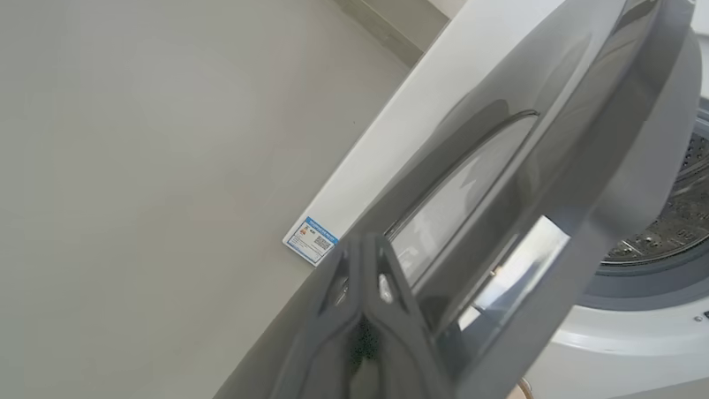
Does the camera see pixel (x=2, y=360) from a shorter distance than pixel (x=282, y=276)? Yes or no?
=> Yes
Estimate depth: pixel (x=76, y=229). Give it in m.
=> 0.660 m
Guess how far pixel (x=98, y=80) is from the lens. Give it in m.
=> 0.781 m
Let me know the depth of pixel (x=184, y=350). Give it in m.
=> 0.671 m
Pixel (x=12, y=153) is how far from the camera in m?
=> 0.648 m
Tell me the distance from the viewpoint to pixel (x=156, y=355). Give it in m.
=> 0.645 m
